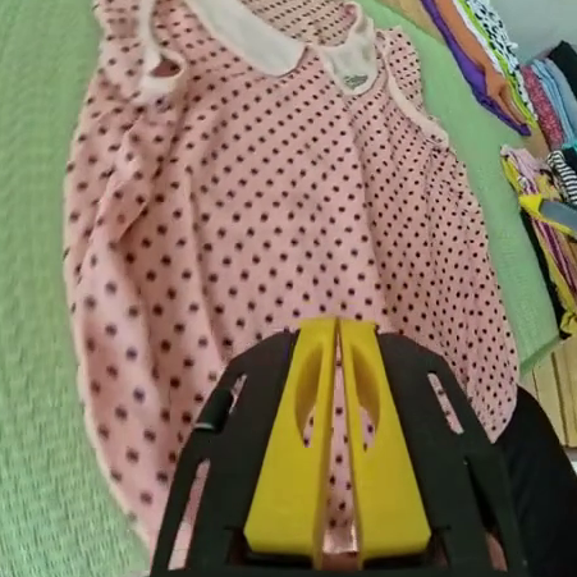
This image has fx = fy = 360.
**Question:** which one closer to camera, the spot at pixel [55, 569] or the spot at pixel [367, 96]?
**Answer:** The spot at pixel [55, 569]

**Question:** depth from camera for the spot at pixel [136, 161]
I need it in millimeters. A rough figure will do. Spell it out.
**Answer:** Two hundred seventy-five millimetres

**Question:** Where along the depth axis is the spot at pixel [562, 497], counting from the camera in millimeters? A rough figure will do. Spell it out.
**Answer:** Three hundred ninety-one millimetres

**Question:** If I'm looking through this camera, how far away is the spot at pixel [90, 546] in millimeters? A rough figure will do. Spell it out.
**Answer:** One hundred ninety-three millimetres

